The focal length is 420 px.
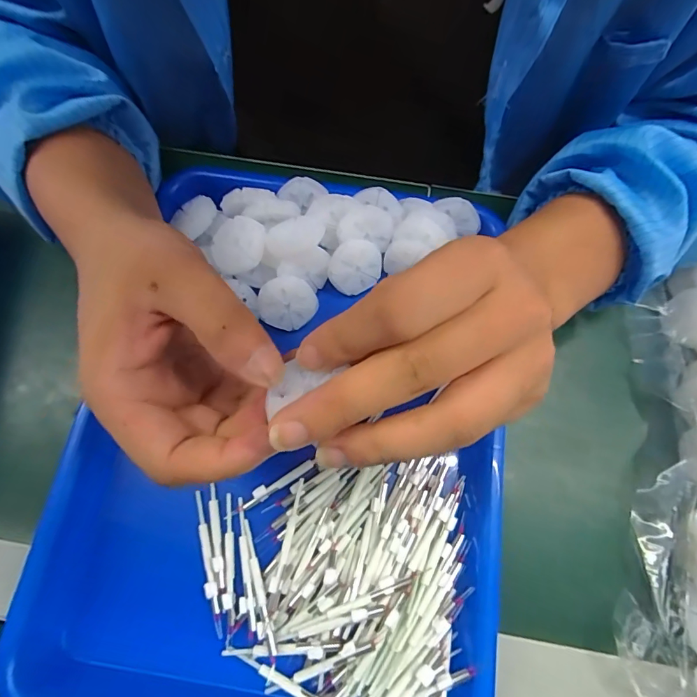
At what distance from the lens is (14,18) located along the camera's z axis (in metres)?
0.256

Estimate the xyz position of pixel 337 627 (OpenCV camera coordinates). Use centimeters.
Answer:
(-0.6, 14.8, 22.5)

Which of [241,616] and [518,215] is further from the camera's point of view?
[518,215]

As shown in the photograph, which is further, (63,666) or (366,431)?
(63,666)

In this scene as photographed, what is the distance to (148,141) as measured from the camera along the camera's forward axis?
0.278 m

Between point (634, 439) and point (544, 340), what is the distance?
169 millimetres

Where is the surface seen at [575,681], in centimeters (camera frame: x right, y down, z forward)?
(12.7, 18.6, 23.7)

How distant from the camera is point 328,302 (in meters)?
0.298

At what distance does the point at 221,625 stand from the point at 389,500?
114mm

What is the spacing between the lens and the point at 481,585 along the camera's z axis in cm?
22.7

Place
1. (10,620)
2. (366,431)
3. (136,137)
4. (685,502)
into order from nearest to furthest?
(366,431), (10,620), (685,502), (136,137)

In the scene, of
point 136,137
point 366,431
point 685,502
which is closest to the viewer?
point 366,431

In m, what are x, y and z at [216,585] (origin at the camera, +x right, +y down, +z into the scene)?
(-0.074, 0.133, 0.238)

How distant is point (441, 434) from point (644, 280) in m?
0.175

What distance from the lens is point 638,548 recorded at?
0.249 m

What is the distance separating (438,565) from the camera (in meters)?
0.232

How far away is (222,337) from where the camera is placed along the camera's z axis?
0.161 m

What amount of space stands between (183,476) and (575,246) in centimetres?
22.7

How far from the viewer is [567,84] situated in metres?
0.259

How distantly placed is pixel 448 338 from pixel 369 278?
0.146m

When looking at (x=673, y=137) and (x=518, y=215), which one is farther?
(x=518, y=215)

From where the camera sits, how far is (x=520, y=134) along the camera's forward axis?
0.295 metres
